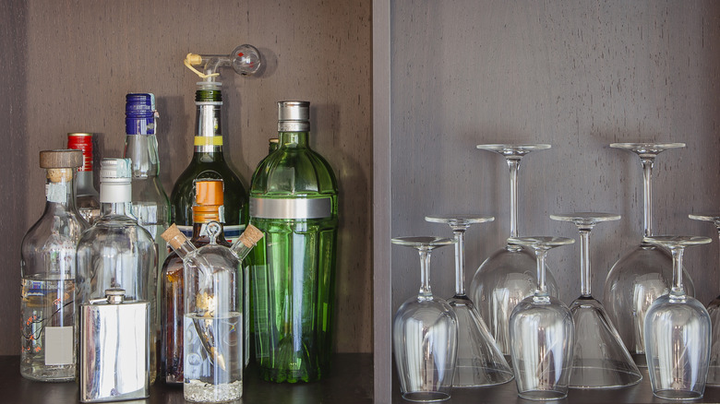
In this image, the depth of the bottle cap at column 60, row 159 is roughly 1.27 meters.
In camera coordinates, the glass bottle at column 294, row 254 has a depth of 1.28 meters.
The surface at column 543, row 26 has a depth from the camera of 1.40 meters.
The depth of the wine glass at column 639, row 265 is 1.31 meters.
From where the picture was taken, the surface at column 652, row 106 is about 1.41 meters away.
Measured point to point, the bottle cap at column 60, row 159 and the wine glass at column 639, row 265 are 0.62 meters apart.
